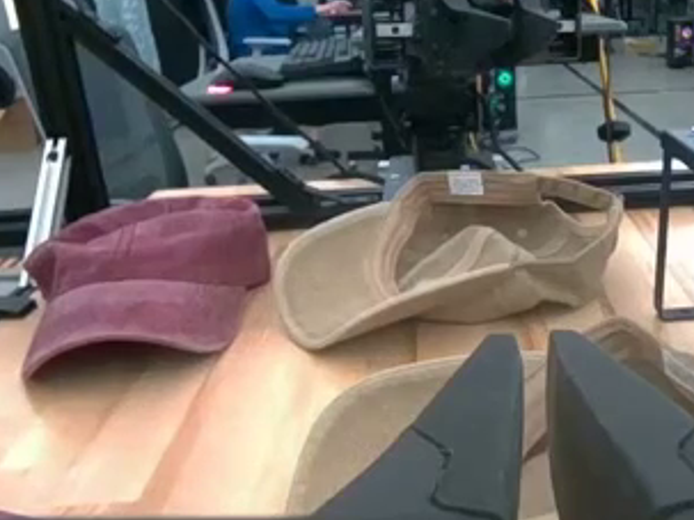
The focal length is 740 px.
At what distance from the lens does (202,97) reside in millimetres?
1310

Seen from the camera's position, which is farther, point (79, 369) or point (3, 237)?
point (3, 237)

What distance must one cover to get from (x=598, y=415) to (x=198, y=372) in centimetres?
46.8

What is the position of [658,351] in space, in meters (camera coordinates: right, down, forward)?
(0.156, 0.046, 0.355)

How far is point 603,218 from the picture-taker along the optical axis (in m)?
0.605

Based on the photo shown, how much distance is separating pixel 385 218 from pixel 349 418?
0.281 meters

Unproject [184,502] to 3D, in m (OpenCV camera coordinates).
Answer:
(-0.080, 0.123, 0.398)

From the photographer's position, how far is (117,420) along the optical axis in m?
0.479

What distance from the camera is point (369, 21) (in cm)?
54.9

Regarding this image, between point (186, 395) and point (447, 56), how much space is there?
299 millimetres

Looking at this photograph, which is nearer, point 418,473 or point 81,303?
point 418,473

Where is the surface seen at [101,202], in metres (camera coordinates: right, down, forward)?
(-0.243, -0.059, 0.800)

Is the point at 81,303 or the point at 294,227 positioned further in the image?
the point at 294,227

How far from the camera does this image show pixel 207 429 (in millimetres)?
458

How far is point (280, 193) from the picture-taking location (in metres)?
0.783

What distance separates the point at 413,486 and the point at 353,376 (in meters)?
0.433

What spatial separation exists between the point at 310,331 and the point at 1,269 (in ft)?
1.301

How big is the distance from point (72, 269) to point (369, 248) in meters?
0.222

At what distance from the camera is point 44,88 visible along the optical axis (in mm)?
758

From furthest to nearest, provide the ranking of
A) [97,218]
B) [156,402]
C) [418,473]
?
1. [97,218]
2. [156,402]
3. [418,473]

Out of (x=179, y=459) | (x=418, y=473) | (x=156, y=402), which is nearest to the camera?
(x=418, y=473)

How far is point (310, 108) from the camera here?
4.224 feet

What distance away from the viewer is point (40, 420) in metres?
0.492
